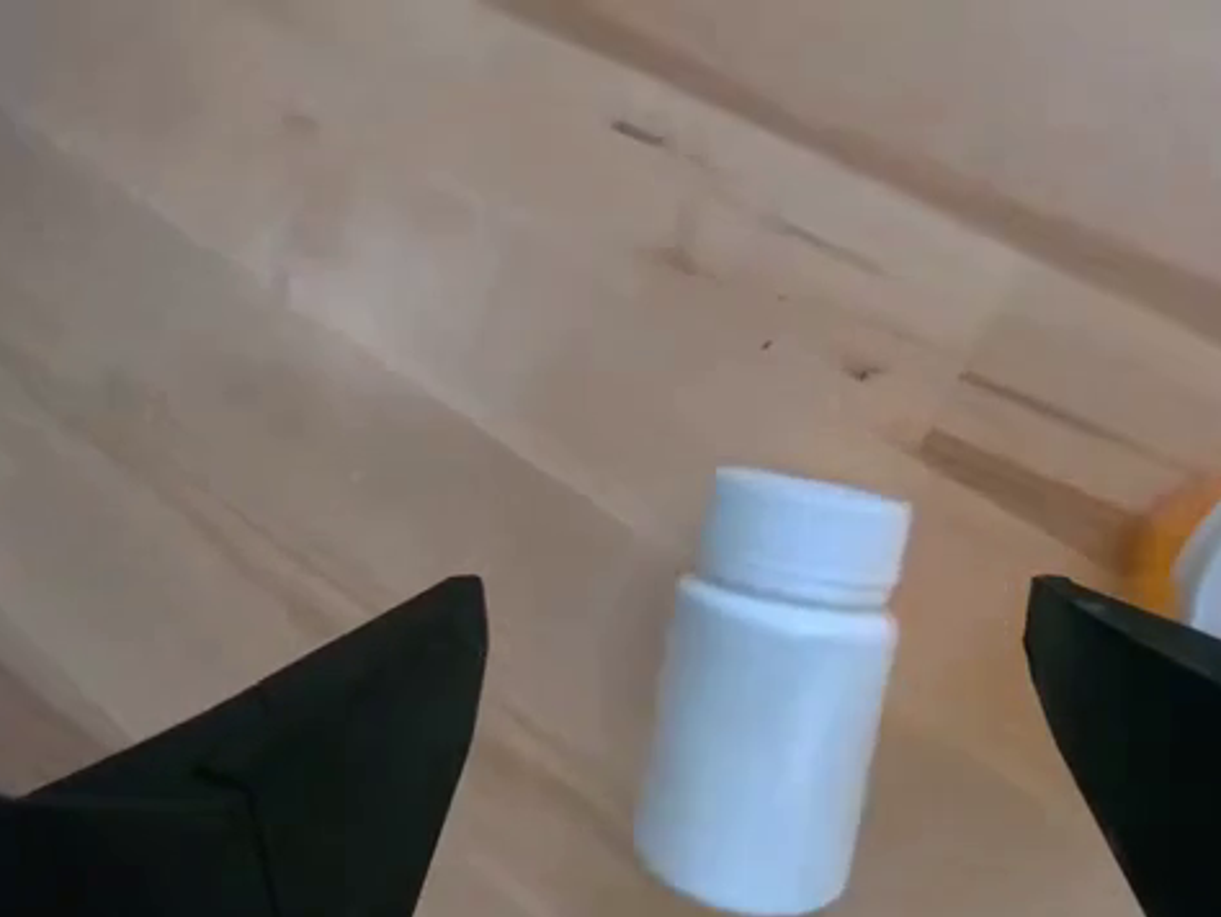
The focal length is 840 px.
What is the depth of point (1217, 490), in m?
0.144
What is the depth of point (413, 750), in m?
0.083
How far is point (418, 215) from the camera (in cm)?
20.4
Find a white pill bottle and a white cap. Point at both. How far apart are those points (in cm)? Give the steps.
White pill bottle: pixel (781, 629), depth ≈ 13.3 cm
White cap: pixel (804, 537), depth ≈ 13.4 cm
Difference across the image ≈ 1.5 cm
Depth difference = 13.4 - 13.3 = 0.1 cm
Straight-line distance = √(difference across the image² + depth difference²) = √(1.5² + 0.1²) = 1.5 cm
